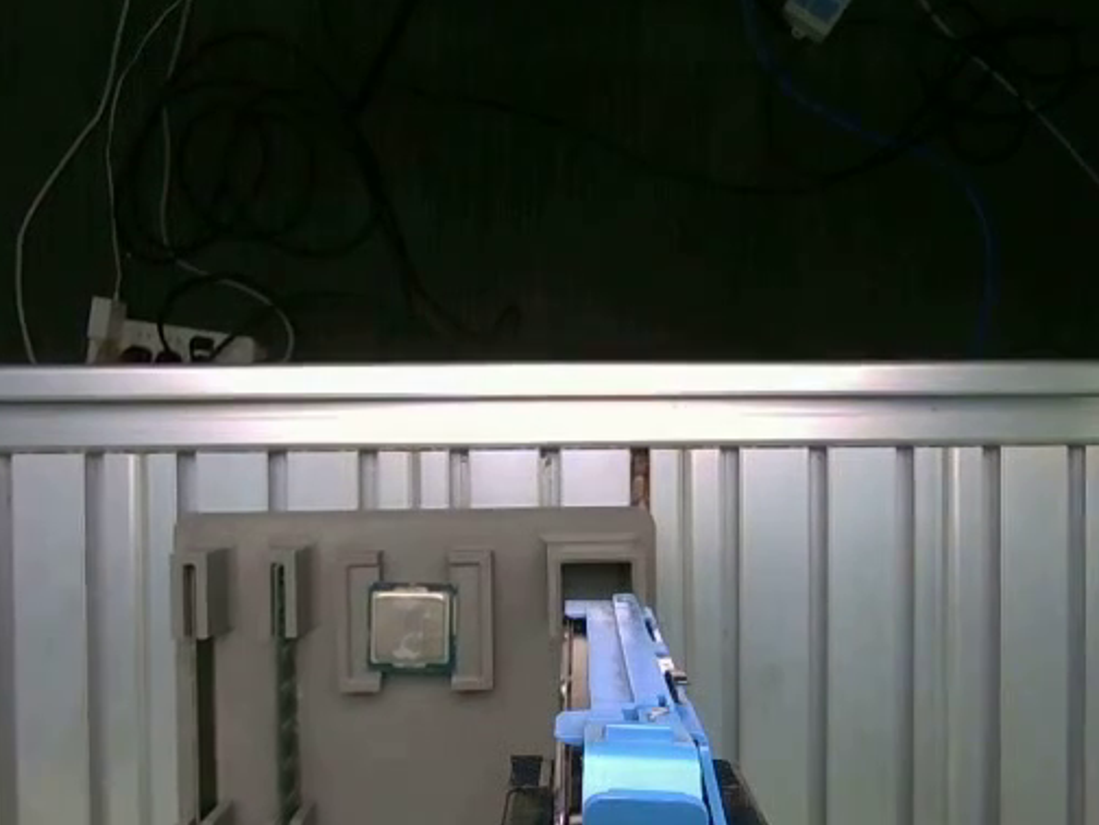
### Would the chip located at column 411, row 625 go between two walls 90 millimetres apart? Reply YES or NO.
YES

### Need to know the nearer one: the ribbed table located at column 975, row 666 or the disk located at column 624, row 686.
It looks like the disk is nearer.

